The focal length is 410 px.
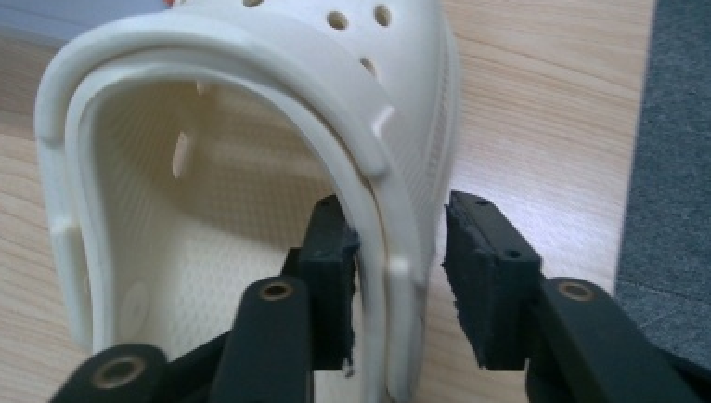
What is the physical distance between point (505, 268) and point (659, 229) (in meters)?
0.902

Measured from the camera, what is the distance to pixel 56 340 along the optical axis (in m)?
0.173

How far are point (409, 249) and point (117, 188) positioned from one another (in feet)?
0.265

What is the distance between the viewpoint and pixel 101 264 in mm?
109

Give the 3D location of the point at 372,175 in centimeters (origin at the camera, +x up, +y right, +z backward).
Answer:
(0.5, 0.3, -7.9)

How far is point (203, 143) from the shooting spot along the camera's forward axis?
0.552ft

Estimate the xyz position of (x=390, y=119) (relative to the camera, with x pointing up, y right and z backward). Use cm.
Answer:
(1.7, 0.7, -8.3)

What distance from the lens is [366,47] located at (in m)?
0.094

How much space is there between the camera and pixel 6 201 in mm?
193

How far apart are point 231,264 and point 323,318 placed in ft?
0.330

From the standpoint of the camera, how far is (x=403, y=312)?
0.280ft

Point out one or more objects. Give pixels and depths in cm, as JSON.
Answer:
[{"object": "clog", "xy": [255, 166], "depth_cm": 17.2}]

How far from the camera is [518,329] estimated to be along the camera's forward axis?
76mm

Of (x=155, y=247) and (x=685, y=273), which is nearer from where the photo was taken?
(x=155, y=247)

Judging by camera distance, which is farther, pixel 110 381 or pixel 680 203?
pixel 680 203

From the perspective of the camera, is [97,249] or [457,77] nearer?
[97,249]

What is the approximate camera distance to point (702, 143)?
802mm

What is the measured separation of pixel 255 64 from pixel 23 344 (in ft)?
0.589
